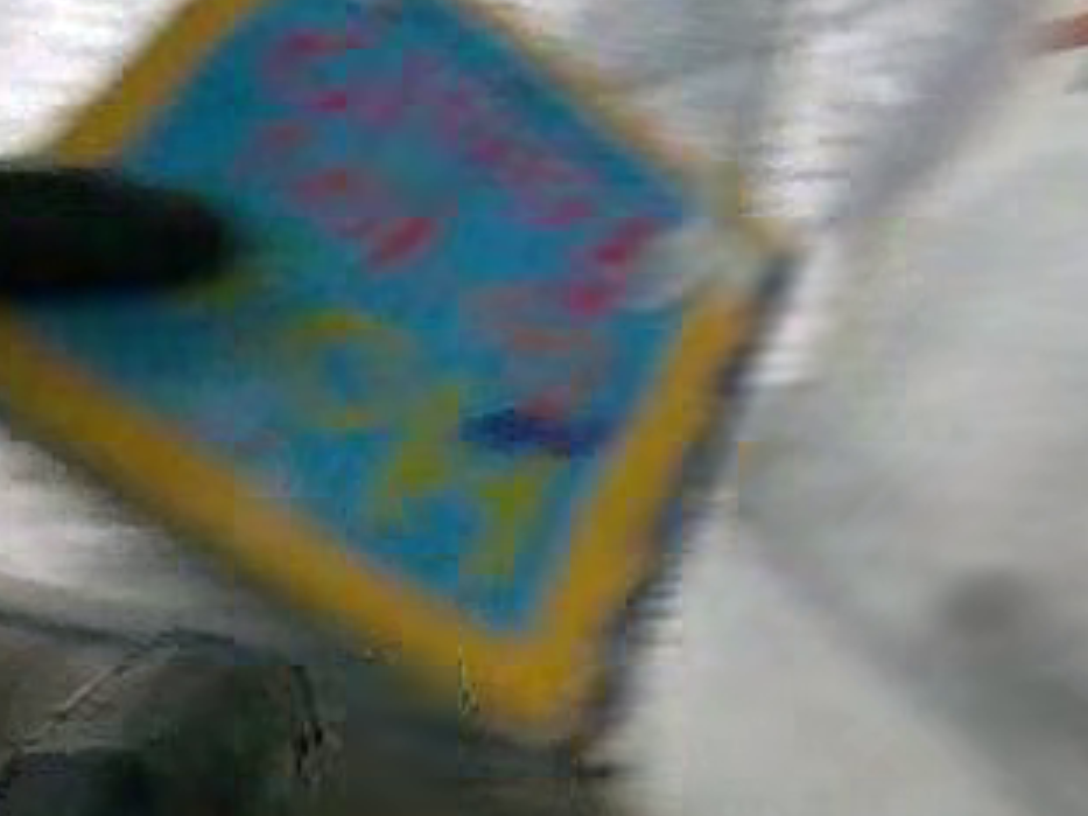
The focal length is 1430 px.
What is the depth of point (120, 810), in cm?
6.9
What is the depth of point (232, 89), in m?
0.323
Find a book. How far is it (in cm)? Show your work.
Position in the image: (439, 415)
Edge pixels: (103, 95), (690, 489)
Span in the image = √((690 − 103)² + (489 − 95)²) = 707 px
True span ≈ 15.9 cm
Distance from the camera = focal length × true span ÷ span in the image = 1430 × 15.9 ÷ 707 = 32.2 cm
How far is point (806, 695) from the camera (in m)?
0.308
